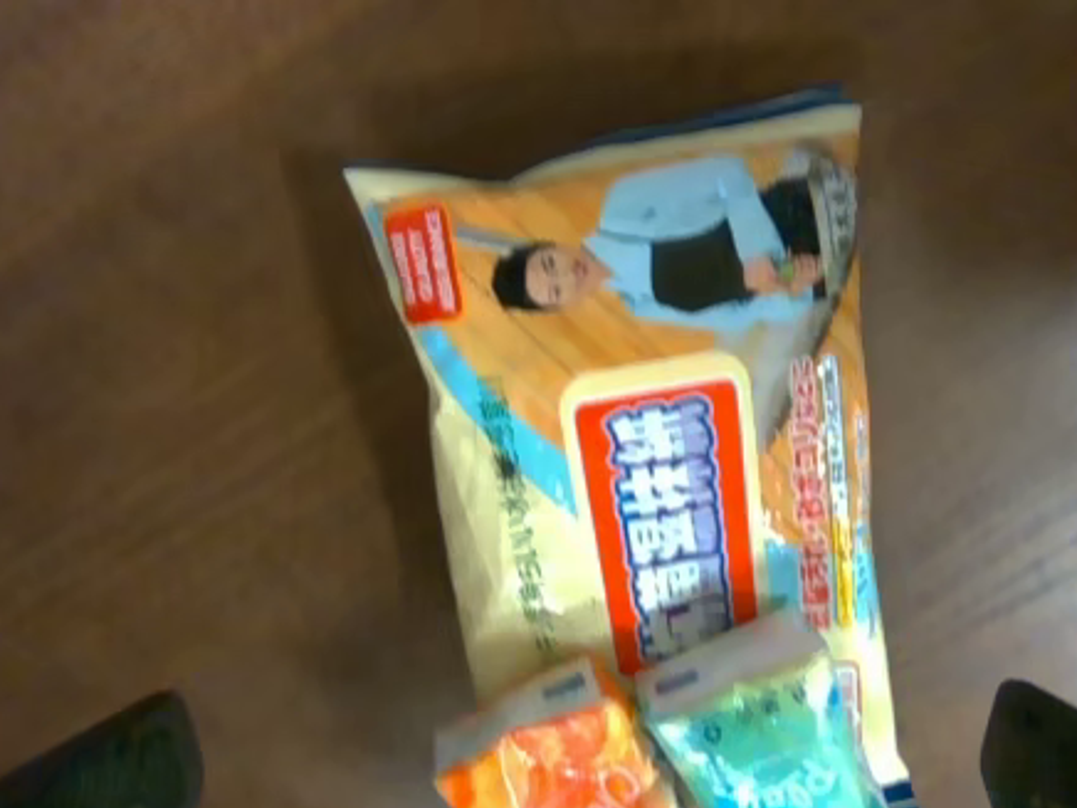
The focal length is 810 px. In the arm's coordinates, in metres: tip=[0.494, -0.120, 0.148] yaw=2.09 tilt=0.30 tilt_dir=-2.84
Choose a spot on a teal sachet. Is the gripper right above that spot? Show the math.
Teal sachet: at (779, 767)
Where the gripper would land: (564, 497)
Offset right in the image: about 0.055 m
Offset up in the image: about -0.068 m
Image right, in the arm's axes = (cos(yaw), sin(yaw)) = (cos(2.09), sin(2.09)) = (-0.496, 0.868)
Image up, in the arm's axes = (-sin(yaw), cos(yaw)) = (-0.868, -0.496)
Move = offset right * image right + offset up * image up = 0.055 * (-0.496, 0.868) + (-0.068) * (-0.868, -0.496) = (0.032, 0.081) m
New position = tip + move = (0.494, -0.120) + (0.032, 0.081) = (0.526, -0.039) m
Distance to move = sqrt(0.032^2 + 0.081^2) = 0.087 m
Lined up (within 0.02 m)? 0.087 >= 0.02, so no
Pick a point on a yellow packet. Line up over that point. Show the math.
Yellow packet: at (621, 371)
Where the gripper would land: (564, 497)
Offset right in the image: about 0.014 m
Offset up in the image: about 0.034 m
Image right, in the arm's axes = (cos(yaw), sin(yaw)) = (cos(2.09), sin(2.09)) = (-0.496, 0.868)
Image up, in the arm's axes = (-sin(yaw), cos(yaw)) = (-0.868, -0.496)
Move = offset right * image right + offset up * image up = 0.014 * (-0.496, 0.868) + 0.034 * (-0.868, -0.496) = (-0.036, -0.005) m
New position = tip + move = (0.494, -0.120) + (-0.036, -0.005) = (0.458, -0.125) m
Distance to move = sqrt((-0.036)^2 + (-0.005)^2) = 0.036 m
Already lined up (within 0.02 m)? 0.036 >= 0.02, so no
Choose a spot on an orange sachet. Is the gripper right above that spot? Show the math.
Orange sachet: at (557, 791)
Where the gripper would land: (564, 497)
Offset right in the image: about -0.002 m
Offset up in the image: about -0.077 m
Image right, in the arm's axes = (cos(yaw), sin(yaw)) = (cos(2.09), sin(2.09)) = (-0.496, 0.868)
Image up, in the arm's axes = (-sin(yaw), cos(yaw)) = (-0.868, -0.496)
Move = offset right * image right + offset up * image up = -0.002 * (-0.496, 0.868) + (-0.077) * (-0.868, -0.496) = (0.068, 0.036) m
New position = tip + move = (0.494, -0.120) + (0.068, 0.036) = (0.562, -0.084) m
Distance to move = sqrt(0.068^2 + 0.036^2) = 0.077 m
Lined up (within 0.02 m)? 0.077 >= 0.02, so no
